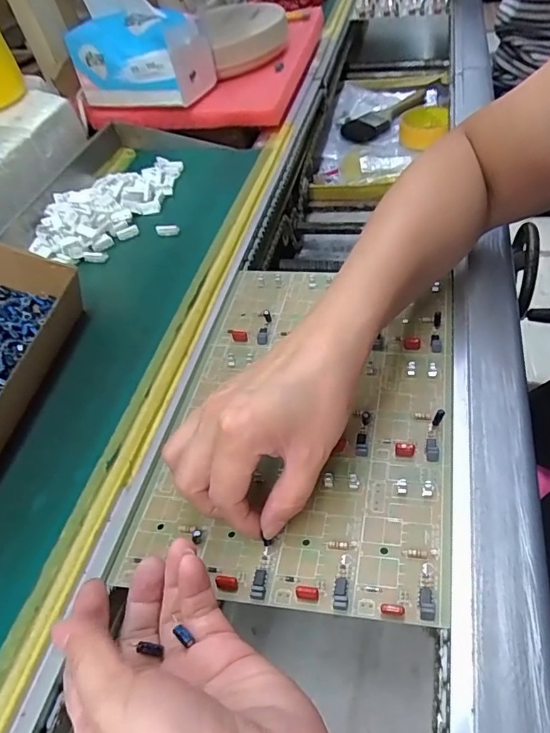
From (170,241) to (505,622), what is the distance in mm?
428

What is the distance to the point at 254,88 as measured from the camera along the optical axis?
0.65 metres

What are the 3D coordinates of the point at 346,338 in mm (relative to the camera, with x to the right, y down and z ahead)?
(39, -13, 257)

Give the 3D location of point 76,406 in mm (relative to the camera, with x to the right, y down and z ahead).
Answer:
(-137, 32, 363)

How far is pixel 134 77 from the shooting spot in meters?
0.61

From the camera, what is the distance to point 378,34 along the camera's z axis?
1125 millimetres

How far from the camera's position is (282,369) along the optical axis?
24.9 cm

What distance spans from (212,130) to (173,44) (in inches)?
3.37

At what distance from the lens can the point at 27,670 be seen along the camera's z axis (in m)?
0.24

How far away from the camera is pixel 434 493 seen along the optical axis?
0.901 ft

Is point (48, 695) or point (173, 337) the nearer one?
point (48, 695)

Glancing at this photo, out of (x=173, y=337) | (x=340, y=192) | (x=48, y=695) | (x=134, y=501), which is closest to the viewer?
(x=48, y=695)

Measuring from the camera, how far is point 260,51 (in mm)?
671

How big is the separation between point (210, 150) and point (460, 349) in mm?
404

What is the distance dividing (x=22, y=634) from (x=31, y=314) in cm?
24.4

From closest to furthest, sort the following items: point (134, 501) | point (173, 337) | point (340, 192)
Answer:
1. point (134, 501)
2. point (173, 337)
3. point (340, 192)

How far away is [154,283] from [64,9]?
0.66 metres

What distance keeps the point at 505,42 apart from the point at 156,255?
86.7 cm

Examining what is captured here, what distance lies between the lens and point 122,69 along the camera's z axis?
1.996 feet

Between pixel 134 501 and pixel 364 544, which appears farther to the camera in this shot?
pixel 134 501

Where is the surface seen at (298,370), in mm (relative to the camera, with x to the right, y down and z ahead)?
(13, 4, 247)

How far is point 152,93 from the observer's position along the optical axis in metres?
0.62

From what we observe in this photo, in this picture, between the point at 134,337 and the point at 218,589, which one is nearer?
the point at 218,589
